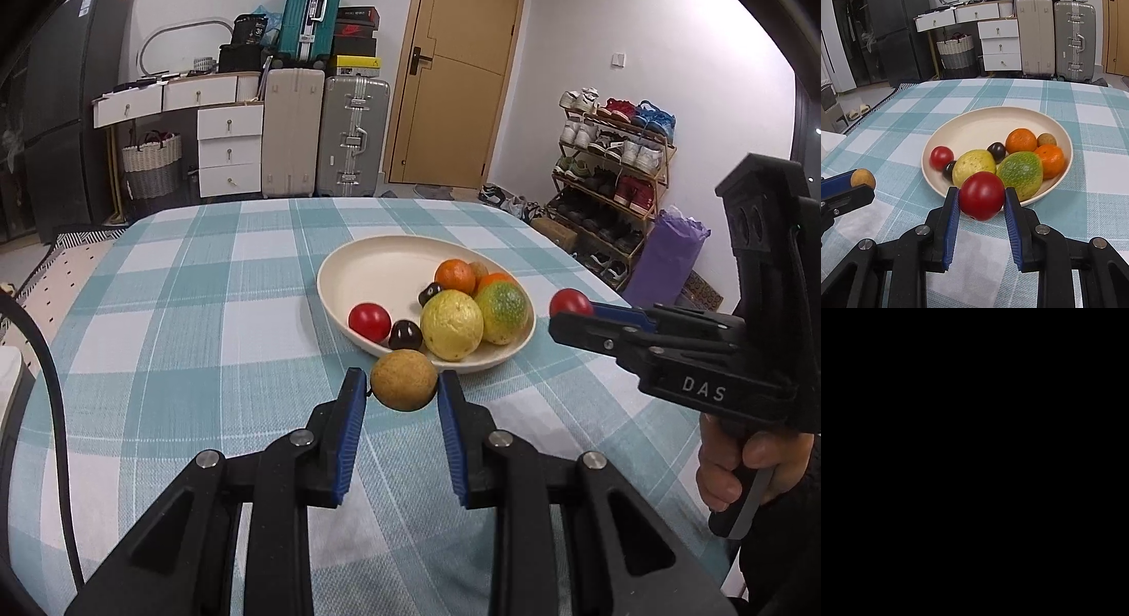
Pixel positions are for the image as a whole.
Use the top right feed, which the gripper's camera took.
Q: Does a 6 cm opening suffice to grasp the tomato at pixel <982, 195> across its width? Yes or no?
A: Yes.
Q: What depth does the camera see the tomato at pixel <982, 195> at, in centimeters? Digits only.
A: 10.9
